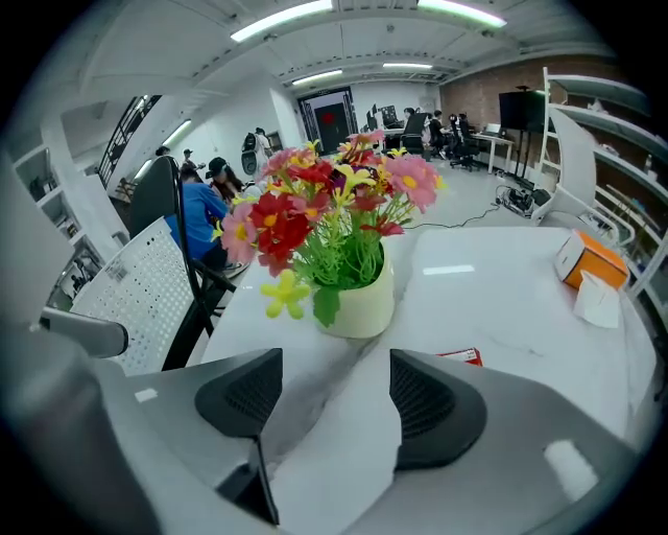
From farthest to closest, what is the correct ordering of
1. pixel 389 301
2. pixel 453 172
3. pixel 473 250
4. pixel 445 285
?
pixel 453 172, pixel 473 250, pixel 445 285, pixel 389 301

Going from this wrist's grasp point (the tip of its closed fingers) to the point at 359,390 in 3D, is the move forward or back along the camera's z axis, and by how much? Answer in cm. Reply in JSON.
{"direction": "forward", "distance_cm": 3.1}

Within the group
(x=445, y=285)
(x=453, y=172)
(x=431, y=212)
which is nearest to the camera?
(x=445, y=285)

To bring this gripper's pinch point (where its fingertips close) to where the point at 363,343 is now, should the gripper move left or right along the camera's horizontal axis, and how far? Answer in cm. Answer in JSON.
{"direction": "right", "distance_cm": 4.2}

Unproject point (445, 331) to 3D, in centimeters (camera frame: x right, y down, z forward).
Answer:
(13.1, 7.0, 15.7)

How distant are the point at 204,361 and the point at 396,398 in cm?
26.9

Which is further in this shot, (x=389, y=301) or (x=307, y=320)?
(x=307, y=320)

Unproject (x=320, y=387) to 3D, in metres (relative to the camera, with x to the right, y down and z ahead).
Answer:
(-0.014, 0.122, 0.146)

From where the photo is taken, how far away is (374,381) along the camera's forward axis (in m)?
0.14

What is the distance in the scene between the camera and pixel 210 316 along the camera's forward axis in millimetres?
344

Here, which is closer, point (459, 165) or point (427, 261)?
point (427, 261)

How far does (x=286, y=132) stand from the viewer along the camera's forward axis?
295.6cm

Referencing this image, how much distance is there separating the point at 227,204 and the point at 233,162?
327.7 cm

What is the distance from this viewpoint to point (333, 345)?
0.18 m

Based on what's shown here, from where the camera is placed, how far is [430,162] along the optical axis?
2.86 meters

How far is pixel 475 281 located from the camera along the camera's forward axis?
0.19 m

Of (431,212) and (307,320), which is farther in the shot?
(431,212)

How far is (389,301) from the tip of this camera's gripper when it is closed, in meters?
0.09

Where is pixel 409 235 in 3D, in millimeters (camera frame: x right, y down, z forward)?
(154, -76, 300)

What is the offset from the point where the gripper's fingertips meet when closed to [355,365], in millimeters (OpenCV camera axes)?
(30, 48, 50)

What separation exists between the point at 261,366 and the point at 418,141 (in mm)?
2687

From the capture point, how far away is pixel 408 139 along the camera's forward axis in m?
1.61

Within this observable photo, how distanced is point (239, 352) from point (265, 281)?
0.14 metres

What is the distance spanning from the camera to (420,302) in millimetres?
193

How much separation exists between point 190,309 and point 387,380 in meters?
0.45

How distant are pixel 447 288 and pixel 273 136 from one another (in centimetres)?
433.9

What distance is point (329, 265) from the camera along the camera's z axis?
133 mm
